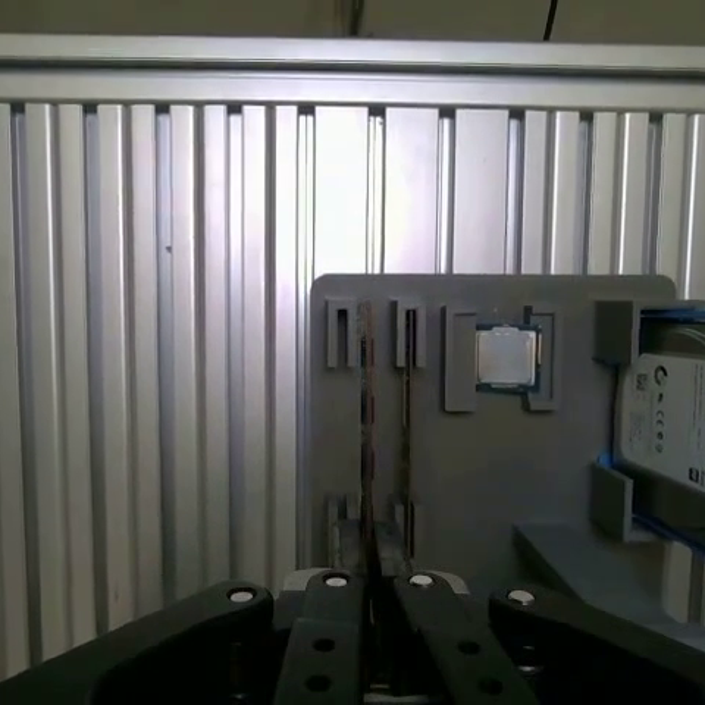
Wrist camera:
### 0.08 metres of clearance, enough for the square processor chip at x=508, y=357?
Yes.

### What is the distance between the camera and the square processor chip at x=508, y=357 in metres? Leave out the unit.
0.315

